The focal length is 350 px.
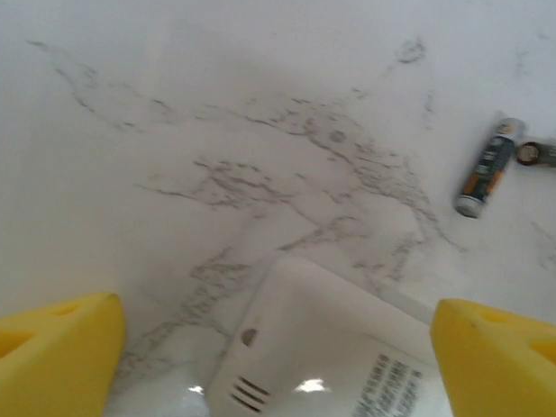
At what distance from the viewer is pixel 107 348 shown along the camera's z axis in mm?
88

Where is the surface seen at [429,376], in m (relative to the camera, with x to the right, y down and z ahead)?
(0.046, 0.051, 0.108)

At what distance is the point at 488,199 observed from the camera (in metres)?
0.131

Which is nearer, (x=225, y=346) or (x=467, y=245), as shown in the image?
(x=225, y=346)

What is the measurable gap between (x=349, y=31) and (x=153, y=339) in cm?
11.3

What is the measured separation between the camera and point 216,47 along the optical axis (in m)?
0.100

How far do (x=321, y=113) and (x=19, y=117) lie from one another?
0.082 meters

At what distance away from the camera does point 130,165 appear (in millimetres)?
93

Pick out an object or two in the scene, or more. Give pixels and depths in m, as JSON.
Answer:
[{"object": "black battery", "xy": [542, 154], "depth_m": 0.142}, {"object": "blue battery", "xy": [488, 167], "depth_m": 0.132}, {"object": "remote control", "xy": [321, 359], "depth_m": 0.102}]

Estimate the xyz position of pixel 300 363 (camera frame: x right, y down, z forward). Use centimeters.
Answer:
(0.7, 4.5, 10.3)

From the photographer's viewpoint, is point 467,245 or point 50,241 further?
point 467,245

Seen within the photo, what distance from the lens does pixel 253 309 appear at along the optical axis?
108 millimetres

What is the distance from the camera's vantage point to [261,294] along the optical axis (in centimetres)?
10.9

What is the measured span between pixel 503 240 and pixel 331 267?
84 millimetres

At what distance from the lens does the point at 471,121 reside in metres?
0.138

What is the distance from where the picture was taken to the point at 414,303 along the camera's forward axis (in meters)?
0.132

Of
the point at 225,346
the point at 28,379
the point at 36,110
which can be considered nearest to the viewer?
the point at 28,379

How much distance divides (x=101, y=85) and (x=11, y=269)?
51mm
